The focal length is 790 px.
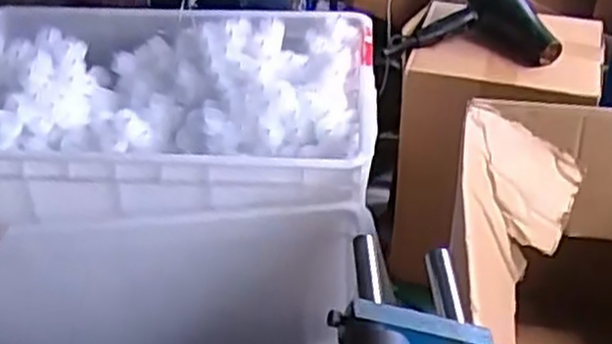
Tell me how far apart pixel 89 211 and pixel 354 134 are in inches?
13.24

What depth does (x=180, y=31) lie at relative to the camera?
1.116 metres

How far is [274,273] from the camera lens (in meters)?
0.966

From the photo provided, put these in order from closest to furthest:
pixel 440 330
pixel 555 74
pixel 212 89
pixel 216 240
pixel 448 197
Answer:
1. pixel 440 330
2. pixel 216 240
3. pixel 212 89
4. pixel 555 74
5. pixel 448 197

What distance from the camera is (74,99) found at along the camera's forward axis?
1053 mm

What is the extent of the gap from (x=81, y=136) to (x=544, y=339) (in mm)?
642

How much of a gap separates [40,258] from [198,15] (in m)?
0.450

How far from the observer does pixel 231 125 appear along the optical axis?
3.376 ft

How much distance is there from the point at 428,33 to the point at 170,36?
0.438 meters

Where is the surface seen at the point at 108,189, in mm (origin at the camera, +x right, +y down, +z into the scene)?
(-237, 21, 948)

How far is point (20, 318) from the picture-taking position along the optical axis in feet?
3.277

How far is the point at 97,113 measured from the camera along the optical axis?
1035mm

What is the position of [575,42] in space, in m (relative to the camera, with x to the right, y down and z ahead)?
(0.453, -0.218, 1.317)

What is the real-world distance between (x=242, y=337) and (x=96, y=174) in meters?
0.275

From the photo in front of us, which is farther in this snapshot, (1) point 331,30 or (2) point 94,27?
(2) point 94,27

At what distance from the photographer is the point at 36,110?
100.7 cm

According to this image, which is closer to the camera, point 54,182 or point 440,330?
point 440,330

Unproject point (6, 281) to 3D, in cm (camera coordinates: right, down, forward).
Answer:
(-37.1, 13.6, 98.2)

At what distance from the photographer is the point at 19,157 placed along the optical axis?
3.118 feet

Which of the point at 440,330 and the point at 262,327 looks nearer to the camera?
the point at 440,330

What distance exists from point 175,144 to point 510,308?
489mm

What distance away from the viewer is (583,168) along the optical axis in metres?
0.893

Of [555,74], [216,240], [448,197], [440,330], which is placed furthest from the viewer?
[448,197]
